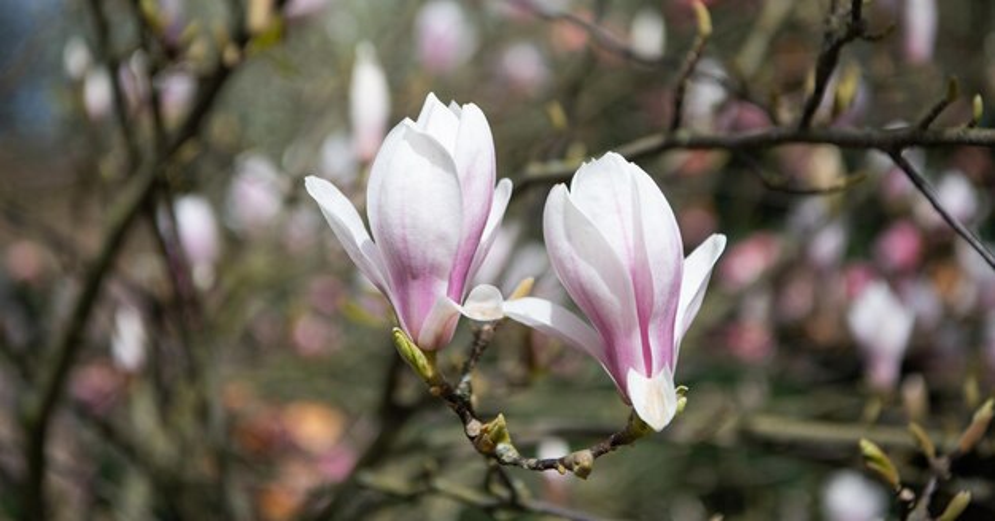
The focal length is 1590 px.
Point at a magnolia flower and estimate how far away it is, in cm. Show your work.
Position in the image: (622, 280)
Endpoints: (596, 162), (657, 429)
Span in pixels = √((657 − 596)² + (429 − 162)²) = 274 px
Physical span ≈ 10.1 cm
Depth = focal length × physical span ÷ span in pixels = 1590 × 10.1 ÷ 274 = 58.6 cm
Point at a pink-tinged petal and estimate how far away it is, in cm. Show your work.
Position in the image: (415, 219)
Endpoints: (409, 123), (418, 337)
Span in pixels = √((418 − 409)² + (337 − 123)²) = 214 px
Physical span ≈ 8.0 cm
Depth = focal length × physical span ÷ span in pixels = 1590 × 8.0 ÷ 214 = 59.4 cm
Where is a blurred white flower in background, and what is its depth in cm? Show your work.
Position in the image: (369, 102)
Endpoints: (367, 42), (369, 159)
Span in pixels = √((369 − 367)² + (159 − 42)²) = 117 px
Physical span ≈ 7.4 cm
Depth = focal length × physical span ÷ span in pixels = 1590 × 7.4 ÷ 117 = 100.6 cm
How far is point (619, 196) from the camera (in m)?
0.58
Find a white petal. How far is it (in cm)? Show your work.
Position in the image: (638, 243)
Endpoints: (606, 154), (673, 358)
Span in pixels = √((673 − 606)² + (358 − 154)²) = 215 px
Physical span ≈ 7.8 cm
Depth = focal length × physical span ÷ span in pixels = 1590 × 7.8 ÷ 215 = 57.7 cm
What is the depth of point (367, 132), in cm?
99.8
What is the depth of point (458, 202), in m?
0.59
